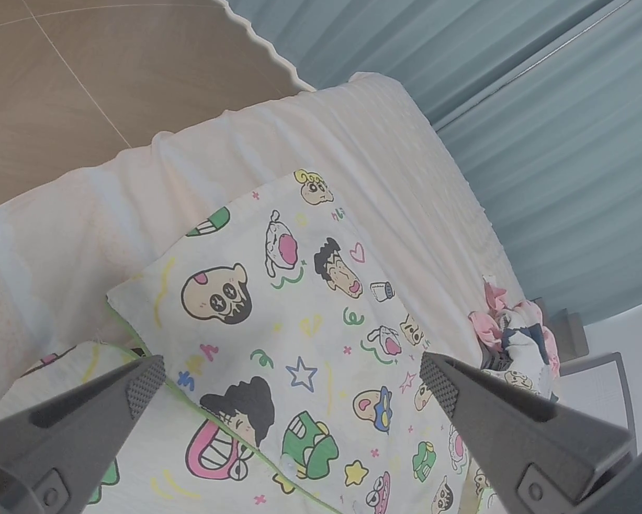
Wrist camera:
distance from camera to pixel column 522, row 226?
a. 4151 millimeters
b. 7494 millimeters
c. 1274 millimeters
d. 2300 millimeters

c

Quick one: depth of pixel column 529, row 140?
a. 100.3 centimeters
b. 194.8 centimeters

a

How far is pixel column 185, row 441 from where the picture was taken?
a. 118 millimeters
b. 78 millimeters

a

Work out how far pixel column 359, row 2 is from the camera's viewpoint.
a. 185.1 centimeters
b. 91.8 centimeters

b

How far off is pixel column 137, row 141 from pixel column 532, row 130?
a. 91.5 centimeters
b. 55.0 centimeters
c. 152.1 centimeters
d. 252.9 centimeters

c

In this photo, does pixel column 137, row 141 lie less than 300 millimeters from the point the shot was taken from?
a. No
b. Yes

a

